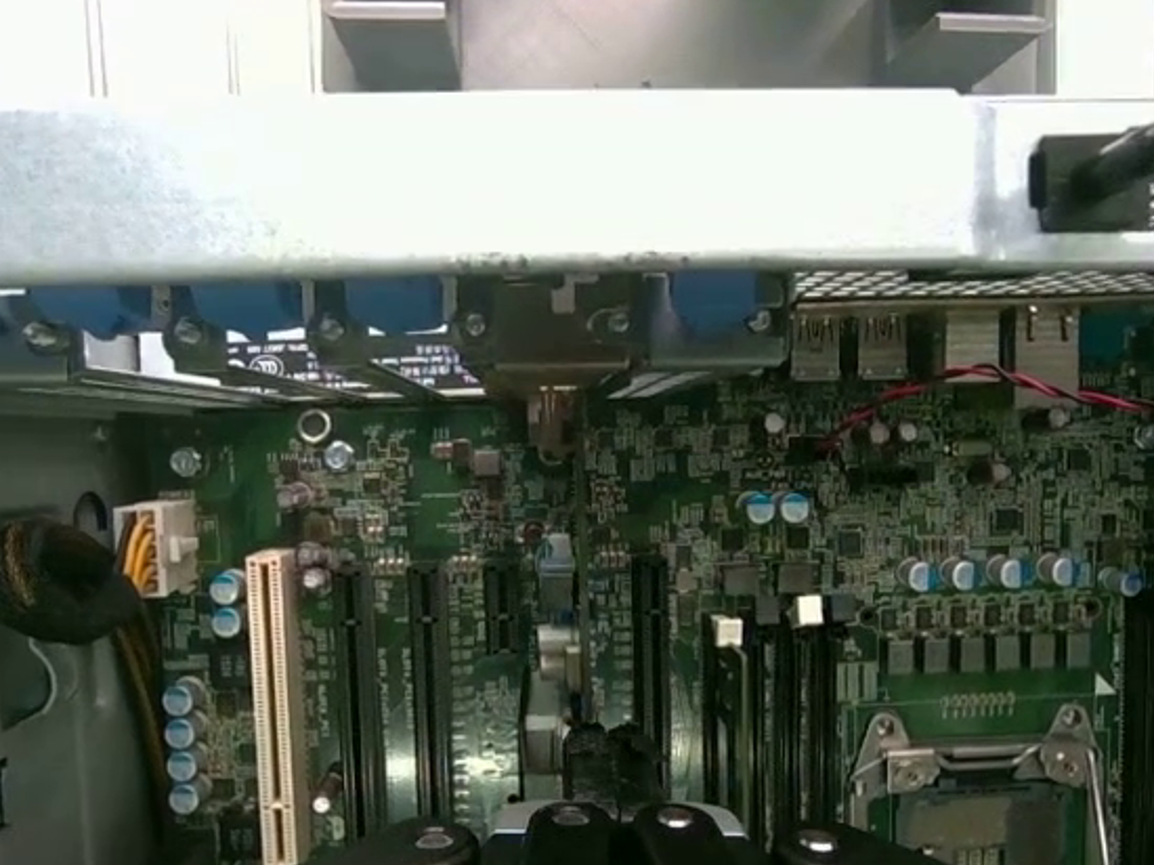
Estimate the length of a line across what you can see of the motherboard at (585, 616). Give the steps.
Physical span ≈ 27.5 cm
Opposite edges: (162, 616), (1125, 616)
Apparent span = 1125 - 162 = 963 px
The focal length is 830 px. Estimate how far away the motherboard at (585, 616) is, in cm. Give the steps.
Depth = focal length · physical span / apparent span = 830 · 27.5 / 963 = 23.7 cm
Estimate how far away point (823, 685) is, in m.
0.228
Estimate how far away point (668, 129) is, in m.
0.077
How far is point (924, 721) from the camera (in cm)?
23.7
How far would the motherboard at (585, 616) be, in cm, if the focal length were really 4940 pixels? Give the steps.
Depth = focal length · physical span / apparent span = 4940 · 27.5 / 963 = 141.1 cm
